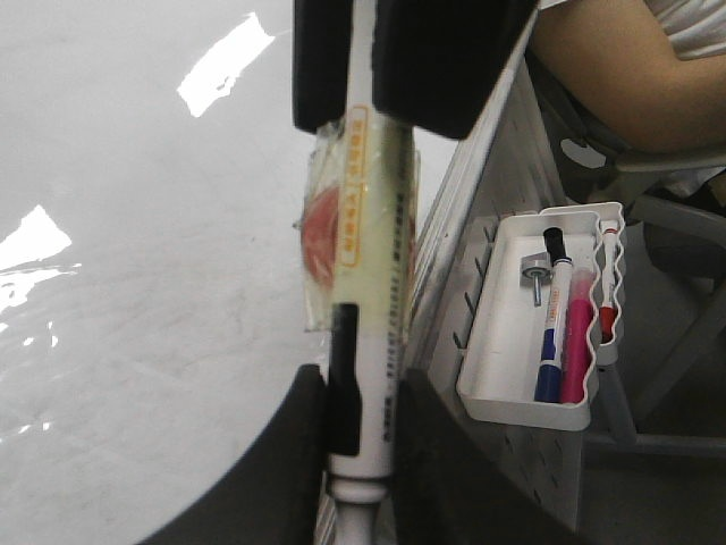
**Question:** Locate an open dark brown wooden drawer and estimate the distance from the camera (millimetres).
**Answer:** I can't find the open dark brown wooden drawer in this picture.

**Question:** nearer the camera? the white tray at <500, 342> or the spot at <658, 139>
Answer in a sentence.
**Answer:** The white tray at <500, 342> is the nearer one.

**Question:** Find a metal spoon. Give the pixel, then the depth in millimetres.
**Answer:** This image doesn't seem to have a metal spoon in it.

